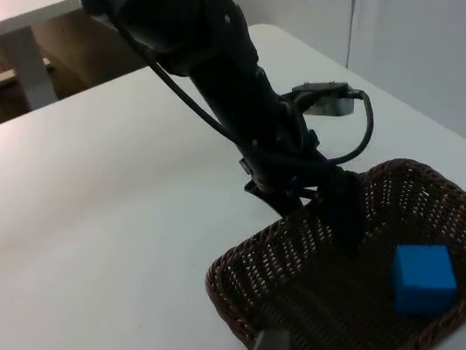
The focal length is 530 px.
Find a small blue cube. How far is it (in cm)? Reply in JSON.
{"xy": [422, 268], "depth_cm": 51.2}
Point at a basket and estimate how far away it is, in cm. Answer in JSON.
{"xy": [286, 278], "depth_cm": 57.0}
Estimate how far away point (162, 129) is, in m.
0.764
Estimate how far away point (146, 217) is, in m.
0.649
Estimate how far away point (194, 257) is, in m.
0.606
